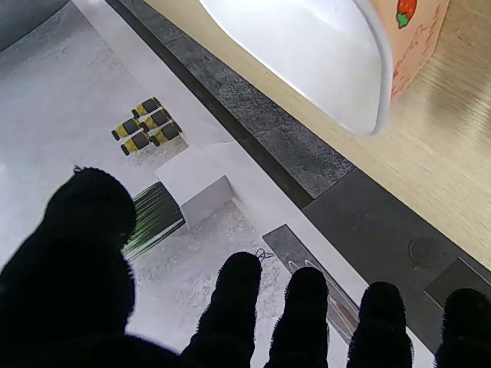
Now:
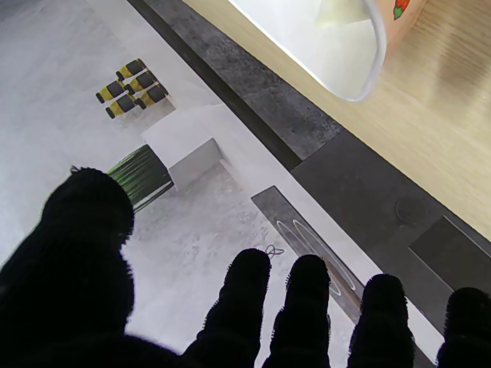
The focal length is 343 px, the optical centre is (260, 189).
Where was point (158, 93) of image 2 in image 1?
[172, 131]
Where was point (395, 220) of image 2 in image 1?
[409, 261]
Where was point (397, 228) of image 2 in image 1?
[412, 270]
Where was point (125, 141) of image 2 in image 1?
[139, 178]
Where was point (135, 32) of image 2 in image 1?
[151, 71]
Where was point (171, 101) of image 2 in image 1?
[185, 139]
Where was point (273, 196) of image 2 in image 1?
[284, 235]
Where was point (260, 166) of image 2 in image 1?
[272, 204]
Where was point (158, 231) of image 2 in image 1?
[169, 270]
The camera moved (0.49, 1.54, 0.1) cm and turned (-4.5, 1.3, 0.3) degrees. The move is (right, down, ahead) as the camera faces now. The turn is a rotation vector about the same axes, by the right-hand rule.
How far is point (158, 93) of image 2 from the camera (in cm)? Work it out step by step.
Match in image 1: (172, 131)
Lens distortion: small
Corrected for the turn = (172, 131) rotated by (4.5, -1.3, -0.3) degrees = (162, 103)
Parallax in y = 103 - 93 = 10 px
Pixels from centre = 103 - 189 = -86 px
Depth = (focal length * move down - pixels from centre * move ahead) / parallax = (343 * 1.54 - (-86) * 0.1) / 10 = (528.22 - (-8.6)) / 10 = 536.82 / 10 = 53.7 cm
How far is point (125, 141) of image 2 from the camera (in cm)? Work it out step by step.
Match in image 1: (139, 178)
Lens distortion: small
Corrected for the turn = (139, 178) rotated by (4.5, -1.3, -0.3) degrees = (129, 151)
Parallax in y = 151 - 141 = 10 px
Pixels from centre = 151 - 189 = -38 px
Depth = (focal length * move down - pixels from centre * move ahead) / parallax = (343 * 1.54 - (-38) * 0.1) / 10 = (528.22 - (-3.8)) / 10 = 532.02 / 10 = 53.2 cm
